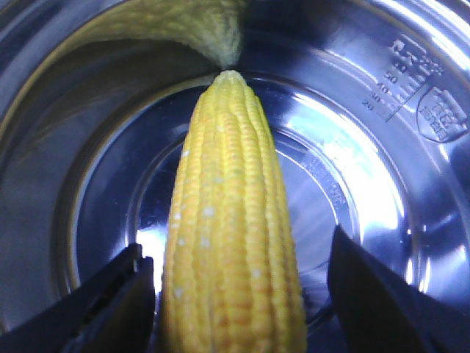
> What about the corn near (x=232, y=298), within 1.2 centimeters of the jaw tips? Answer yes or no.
no
